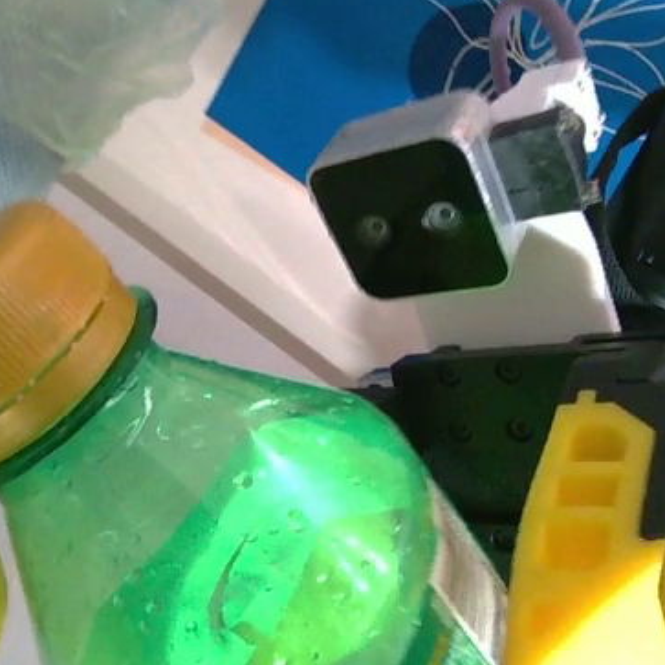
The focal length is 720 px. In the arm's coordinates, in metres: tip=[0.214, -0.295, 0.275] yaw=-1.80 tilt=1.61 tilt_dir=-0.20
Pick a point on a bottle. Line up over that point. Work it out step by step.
Bottle: pixel (246, 563)
Where the gripper would land: (330, 565)
Offset right in the image ~ -0.012 m
Offset up in the image ~ -0.007 m
Image right, in the arm's axes = (cos(yaw), sin(yaw)) = (cos(-1.80), sin(-1.80)) = (-0.227, -0.974)
Image up, in the arm's axes = (-sin(yaw), cos(yaw)) = (0.974, -0.227)
Move = offset right * image right + offset up * image up = -0.012 * (-0.227, -0.974) + (-0.007) * (0.974, -0.227) = (-0.004, 0.013) m
New position = tip + move = (0.214, -0.295) + (-0.004, 0.013) = (0.210, -0.282) m
Distance to move = sqrt((-0.004)**2 + 0.013**2) = 0.014 m
Already lined up (within 0.02 m)? 0.014 < 0.02, so yes
